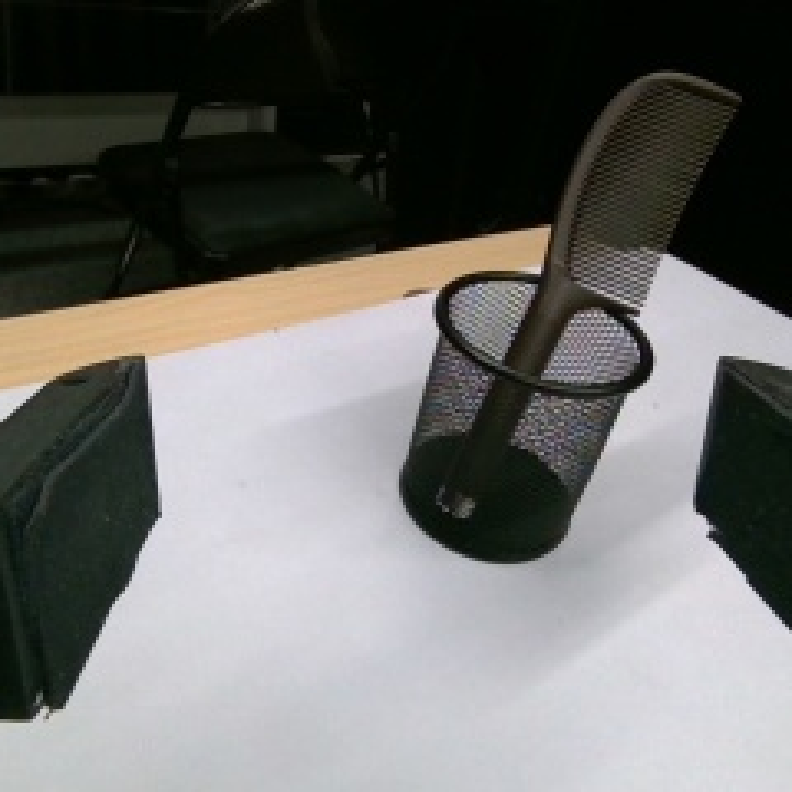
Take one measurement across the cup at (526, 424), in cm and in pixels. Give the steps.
Real span: about 7.5 cm
Edges: (426, 390), (600, 450)
Apparent span = sqrt((600 - 426)^2 + (450 - 390)^2) = 184 px
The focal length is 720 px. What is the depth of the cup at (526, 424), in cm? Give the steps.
Distance = focal length * real span / apparent span = 720 * 7.5 / 184 = 29.3 cm
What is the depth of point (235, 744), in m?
0.234
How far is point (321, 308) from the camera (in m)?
0.510
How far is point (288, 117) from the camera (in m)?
2.001
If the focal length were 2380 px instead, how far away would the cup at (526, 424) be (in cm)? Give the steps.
Distance = focal length * real span / apparent span = 2380 * 7.5 / 184 = 97.0 cm
